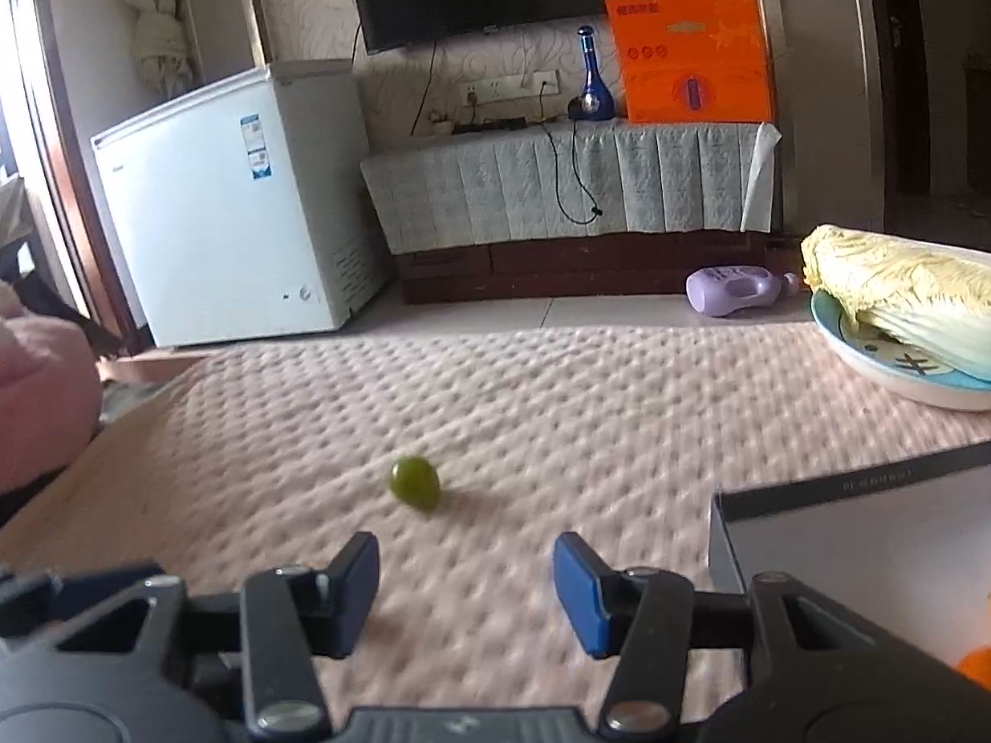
When the green fruit located at (414,480) and the box located at (908,542) are compared by camera distance, the farther is the green fruit.
Relative to the camera, the cabbage located at (967,306) sits at a depth of 274 mm.
A gripper closing on the green fruit located at (414,480) needs an opening of about 29 mm.
The Euclidean distance from the cabbage located at (967,306) to the box located at (908,542) measures 182 mm.
